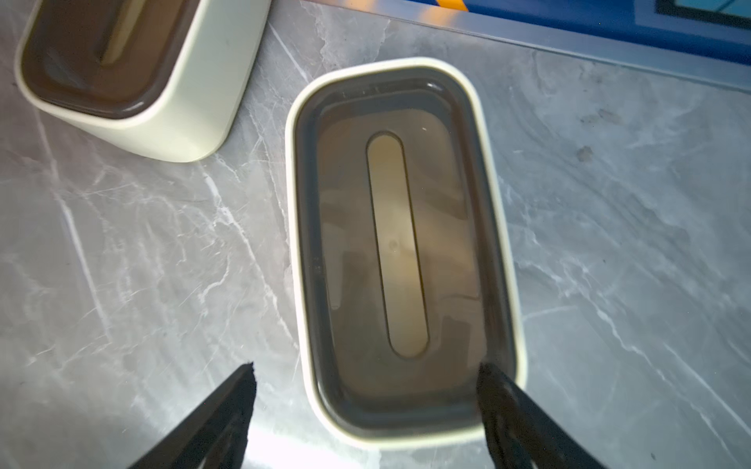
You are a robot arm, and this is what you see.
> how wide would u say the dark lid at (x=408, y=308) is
about 108 mm
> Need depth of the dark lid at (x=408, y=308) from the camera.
about 144 mm
